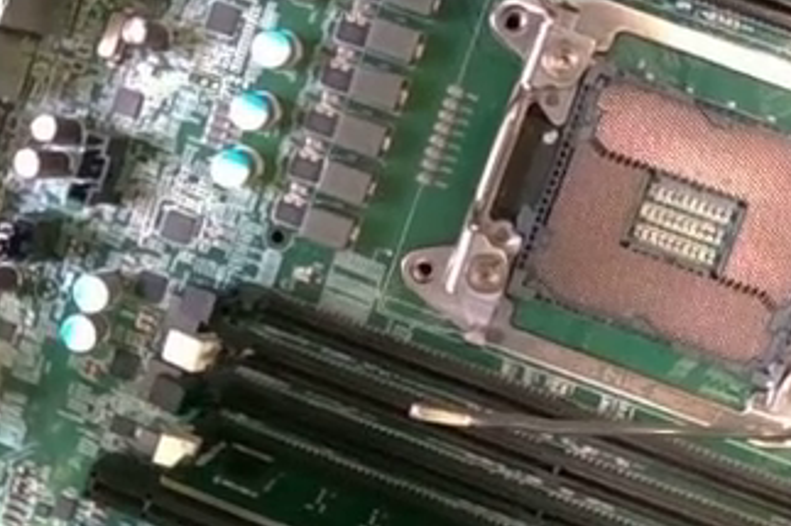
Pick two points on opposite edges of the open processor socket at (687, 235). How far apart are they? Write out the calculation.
Actual span ≈ 7.5 cm
Edge pixels: (629, 397), (751, 61)
Apparent span = sqrt((751 - 629)^2 + (397 - 61)^2) = 357 px
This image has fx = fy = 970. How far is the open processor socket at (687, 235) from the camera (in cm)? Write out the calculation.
Distance = focal length * actual span / apparent span = 970 * 7.5 / 357 = 20.4 cm
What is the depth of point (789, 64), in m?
0.20
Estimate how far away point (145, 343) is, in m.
0.21
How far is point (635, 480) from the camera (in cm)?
20.4
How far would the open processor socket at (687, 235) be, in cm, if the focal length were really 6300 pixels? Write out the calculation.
Distance = focal length * actual span / apparent span = 6300 * 7.5 / 357 = 132.4 cm
